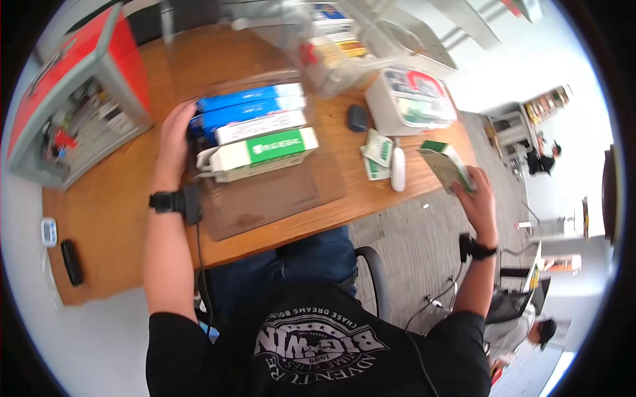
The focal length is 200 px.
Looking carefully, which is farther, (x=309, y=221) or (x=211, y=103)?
(x=309, y=221)

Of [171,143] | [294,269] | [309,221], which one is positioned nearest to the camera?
[171,143]

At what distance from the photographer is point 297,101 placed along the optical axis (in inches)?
12.35

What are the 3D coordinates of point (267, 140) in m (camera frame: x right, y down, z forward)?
(-0.060, -0.080, 0.292)

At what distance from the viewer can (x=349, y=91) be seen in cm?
47.3

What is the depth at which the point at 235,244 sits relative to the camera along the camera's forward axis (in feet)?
1.143

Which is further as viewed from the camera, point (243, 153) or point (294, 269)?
point (294, 269)

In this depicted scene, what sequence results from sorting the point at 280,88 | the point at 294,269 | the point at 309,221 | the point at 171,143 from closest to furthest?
the point at 171,143 → the point at 280,88 → the point at 309,221 → the point at 294,269

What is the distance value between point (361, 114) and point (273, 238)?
35.9cm

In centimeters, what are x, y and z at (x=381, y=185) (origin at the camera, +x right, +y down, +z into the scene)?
(17.8, -2.3, 46.8)

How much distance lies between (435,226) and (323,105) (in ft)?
5.166

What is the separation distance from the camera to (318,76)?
0.415 metres

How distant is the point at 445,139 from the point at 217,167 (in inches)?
28.28

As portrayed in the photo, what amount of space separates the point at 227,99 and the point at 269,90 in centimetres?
7.0

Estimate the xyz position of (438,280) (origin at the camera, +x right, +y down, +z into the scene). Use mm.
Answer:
(1177, 770, 1439)

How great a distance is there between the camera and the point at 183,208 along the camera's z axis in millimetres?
296

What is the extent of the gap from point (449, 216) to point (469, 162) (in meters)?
1.175

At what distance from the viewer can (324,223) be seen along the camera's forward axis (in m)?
0.419

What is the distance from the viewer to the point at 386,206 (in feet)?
1.535

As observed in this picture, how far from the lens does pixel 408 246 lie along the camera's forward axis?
4.535 ft

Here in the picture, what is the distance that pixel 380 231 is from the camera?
1.312 meters

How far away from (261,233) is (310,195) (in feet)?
0.399
